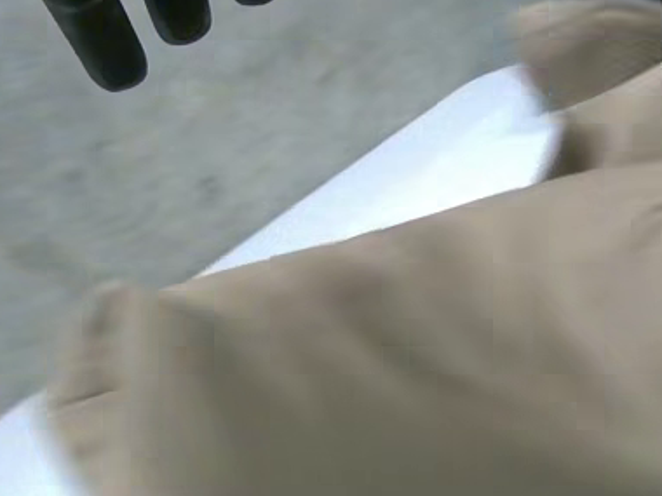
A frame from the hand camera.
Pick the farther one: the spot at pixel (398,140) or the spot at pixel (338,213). The spot at pixel (398,140)
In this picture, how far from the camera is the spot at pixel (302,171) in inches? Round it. 32 inches
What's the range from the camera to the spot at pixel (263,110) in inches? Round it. 31 inches
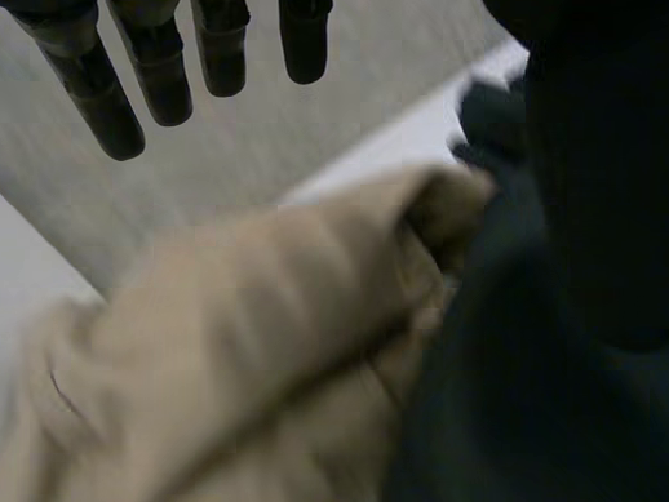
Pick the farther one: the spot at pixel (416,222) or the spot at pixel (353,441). The spot at pixel (416,222)
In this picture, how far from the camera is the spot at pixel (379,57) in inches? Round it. 25 inches
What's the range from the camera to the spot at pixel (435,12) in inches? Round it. 25 inches
